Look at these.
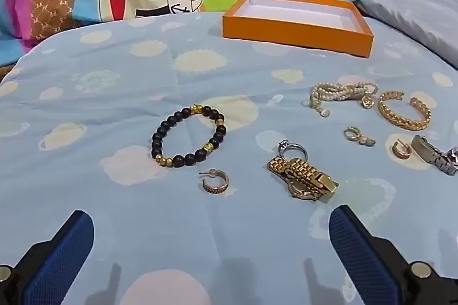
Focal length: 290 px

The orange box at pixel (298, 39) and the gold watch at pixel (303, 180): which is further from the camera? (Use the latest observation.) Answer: The orange box
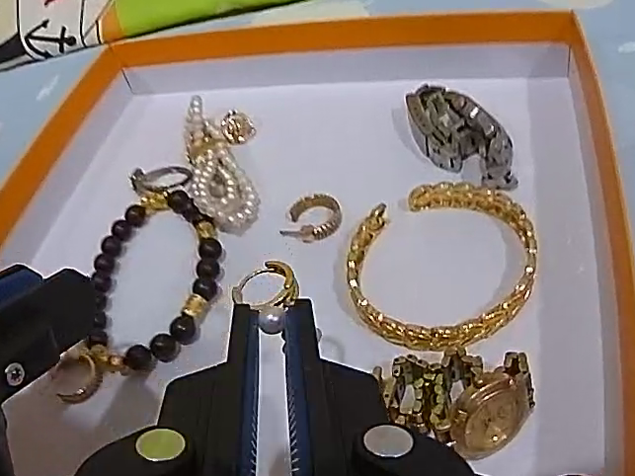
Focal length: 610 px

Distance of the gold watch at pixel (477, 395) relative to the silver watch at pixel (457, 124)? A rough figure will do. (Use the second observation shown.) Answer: ~10 cm
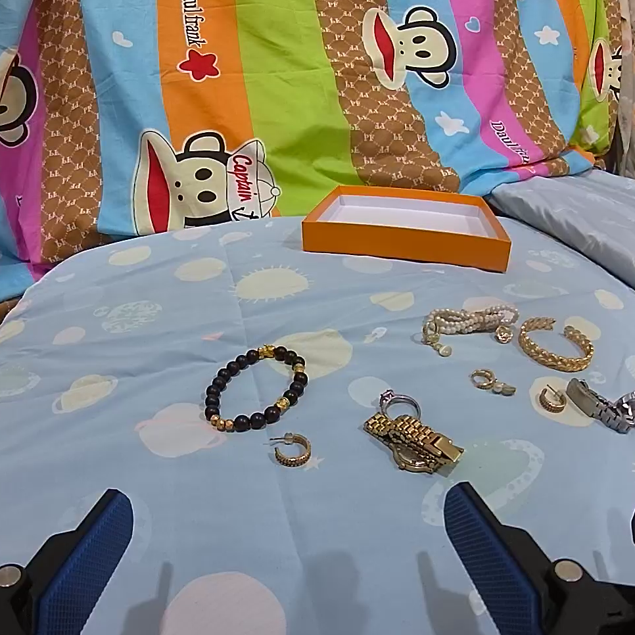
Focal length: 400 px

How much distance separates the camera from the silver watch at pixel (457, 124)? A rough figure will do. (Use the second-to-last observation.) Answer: ~21 cm
